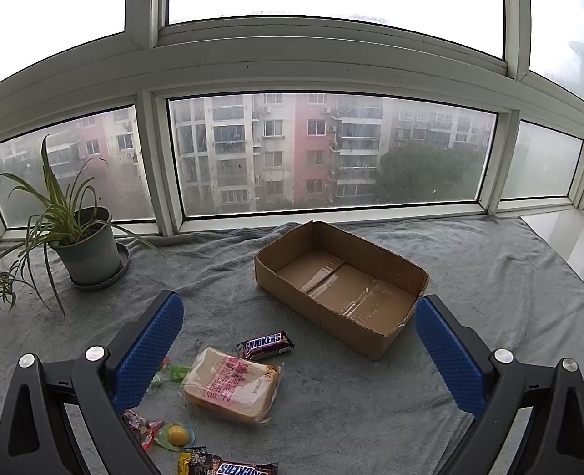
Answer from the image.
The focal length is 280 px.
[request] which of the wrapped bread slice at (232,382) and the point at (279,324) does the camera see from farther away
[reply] point at (279,324)
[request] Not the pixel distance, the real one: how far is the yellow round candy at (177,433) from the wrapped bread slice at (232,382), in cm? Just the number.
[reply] 9.8
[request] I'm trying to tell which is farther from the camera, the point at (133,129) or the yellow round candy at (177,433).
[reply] point at (133,129)
